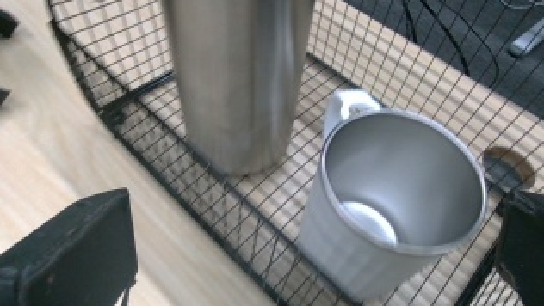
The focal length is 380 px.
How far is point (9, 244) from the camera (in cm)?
26.3
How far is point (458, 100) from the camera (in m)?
0.385
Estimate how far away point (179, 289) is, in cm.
25.8
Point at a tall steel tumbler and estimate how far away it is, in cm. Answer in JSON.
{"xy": [240, 64], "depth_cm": 20.2}
